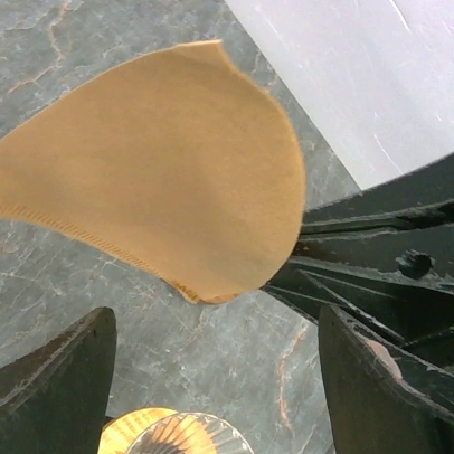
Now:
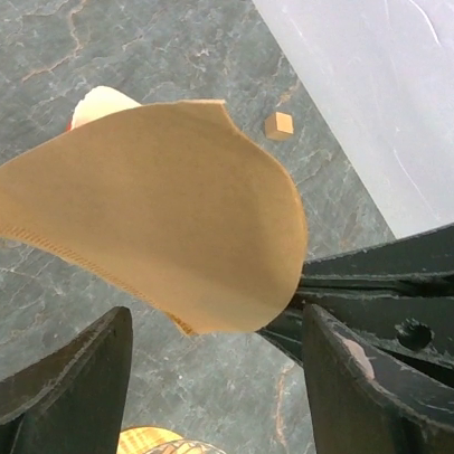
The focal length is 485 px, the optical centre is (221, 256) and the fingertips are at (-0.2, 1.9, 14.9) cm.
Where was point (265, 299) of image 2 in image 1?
[268, 251]
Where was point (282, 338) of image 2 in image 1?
[286, 292]
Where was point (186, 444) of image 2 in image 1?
[189, 416]
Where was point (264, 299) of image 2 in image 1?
[266, 251]
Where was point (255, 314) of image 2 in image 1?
[258, 269]
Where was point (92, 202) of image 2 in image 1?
[91, 169]
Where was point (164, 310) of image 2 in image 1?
[168, 278]
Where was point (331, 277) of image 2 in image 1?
[330, 222]
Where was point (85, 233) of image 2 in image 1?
[82, 205]
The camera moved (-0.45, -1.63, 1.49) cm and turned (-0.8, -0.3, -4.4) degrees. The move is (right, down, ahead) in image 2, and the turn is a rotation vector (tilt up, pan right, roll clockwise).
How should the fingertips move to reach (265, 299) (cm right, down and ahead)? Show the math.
Same point in image 1: (268, 251)
Lens distortion: small
Corrected for the turn = (268, 251) rotated by (0.8, 0.3, 4.4) degrees = (271, 248)
Parallax in y = 248 - 299 = -51 px
Pixels from centre = 248 - 256 = -8 px
Depth = (focal length × move down - pixels from centre × move ahead) / parallax = (485 × (-1.63) - (-8) × 1.49) / (-51) = (-790.55 - (-11.92)) / (-51) = -778.63 / (-51) = 15.3 cm
Right of the camera = (x - centre x) × depth / focal length = (265 - 221) × 15.3 / 485 = 1.4 cm
Down from the camera = (y - centre y) × depth / focal length = (299 - 256) × 15.3 / 485 = 1.4 cm
Offset = (right, down, depth) - fingertips = (1.4, 1.4, 15.3) - (-0.2, 1.9, 14.9) = (1.6, -0.5, 0.4) cm
Would the fingertips close on that exact spot? maybe
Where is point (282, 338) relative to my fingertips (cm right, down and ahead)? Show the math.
Same point in image 1: (286, 292)
Lens distortion: small
Corrected for the turn = (286, 292) rotated by (0.8, 0.3, 4.4) degrees = (286, 290)
Parallax in y = 290 - 338 = -48 px
Pixels from centre = 290 - 256 = 34 px
Depth = (focal length × move down - pixels from centre × move ahead) / parallax = (485 × (-1.63) - 34 × 1.49) / (-48) = (-790.55 - 50.66) / (-48) = -841.21 / (-48) = 17.5 cm
Right of the camera = (x - centre x) × depth / focal length = (282 - 221) × 17.5 / 485 = 2.2 cm
Down from the camera = (y - centre y) × depth / focal length = (338 - 256) × 17.5 / 485 = 3.0 cm
Offset = (right, down, depth) - fingertips = (2.2, 3.0, 17.5) - (-0.2, 1.9, 14.9) = (2.4, 1.1, 2.6) cm
Would the fingertips close on that exact spot? no
